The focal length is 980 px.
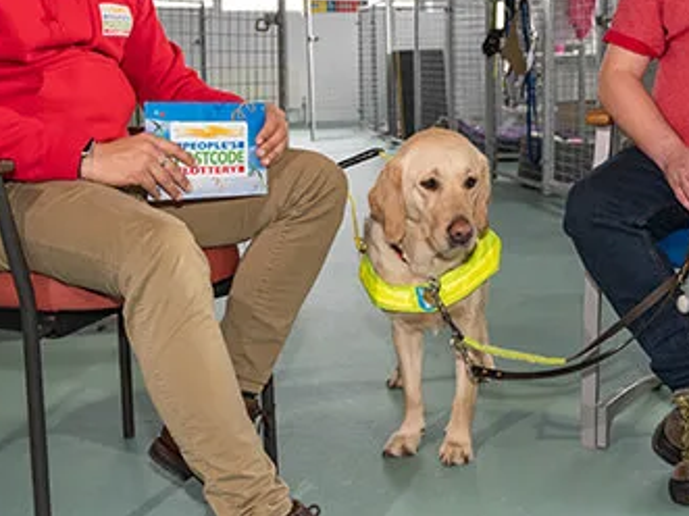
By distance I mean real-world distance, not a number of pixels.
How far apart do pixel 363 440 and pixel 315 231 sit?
2.33 ft

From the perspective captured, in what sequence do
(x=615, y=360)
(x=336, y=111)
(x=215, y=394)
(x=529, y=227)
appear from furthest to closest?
(x=336, y=111) > (x=529, y=227) > (x=615, y=360) > (x=215, y=394)

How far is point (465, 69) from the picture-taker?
29.8 ft

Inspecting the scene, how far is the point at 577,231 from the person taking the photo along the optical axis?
2237mm

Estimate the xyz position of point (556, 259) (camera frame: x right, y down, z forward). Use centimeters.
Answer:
(106, 0, 482)

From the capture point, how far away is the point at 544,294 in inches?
164

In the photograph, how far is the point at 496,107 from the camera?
8039 millimetres

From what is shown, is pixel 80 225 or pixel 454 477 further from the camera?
pixel 454 477

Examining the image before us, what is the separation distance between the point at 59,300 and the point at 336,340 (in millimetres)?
1783

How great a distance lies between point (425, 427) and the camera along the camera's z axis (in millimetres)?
2655

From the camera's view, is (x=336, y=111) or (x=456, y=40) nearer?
(x=456, y=40)

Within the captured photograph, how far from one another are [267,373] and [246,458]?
1.49ft

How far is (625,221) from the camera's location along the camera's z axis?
7.14 feet

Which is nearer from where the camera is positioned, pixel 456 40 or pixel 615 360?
pixel 615 360

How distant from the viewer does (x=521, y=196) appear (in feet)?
22.7

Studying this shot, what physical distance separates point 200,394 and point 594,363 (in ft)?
3.24

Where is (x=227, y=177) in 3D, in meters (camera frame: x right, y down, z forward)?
(-0.23, -0.16, 2.01)

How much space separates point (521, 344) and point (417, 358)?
1068mm

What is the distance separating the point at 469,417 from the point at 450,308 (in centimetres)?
27

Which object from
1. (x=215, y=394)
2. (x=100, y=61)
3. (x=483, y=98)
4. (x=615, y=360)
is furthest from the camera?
(x=483, y=98)

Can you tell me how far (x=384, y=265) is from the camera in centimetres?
239

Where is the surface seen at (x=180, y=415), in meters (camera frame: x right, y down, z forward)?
(-0.28, 0.26, 1.71)

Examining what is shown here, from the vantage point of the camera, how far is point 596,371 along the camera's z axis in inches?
94.2
